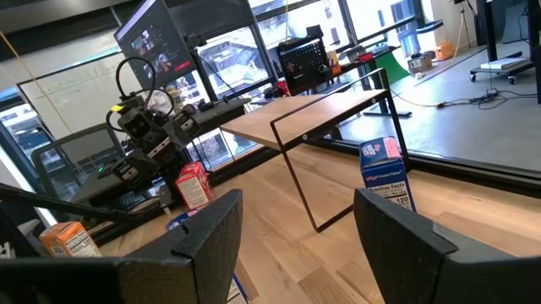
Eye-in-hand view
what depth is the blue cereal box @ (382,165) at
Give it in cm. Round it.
27 cm
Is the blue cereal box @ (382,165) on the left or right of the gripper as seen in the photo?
Right
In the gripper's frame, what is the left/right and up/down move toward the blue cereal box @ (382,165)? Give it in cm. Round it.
Right 9 cm, down 5 cm
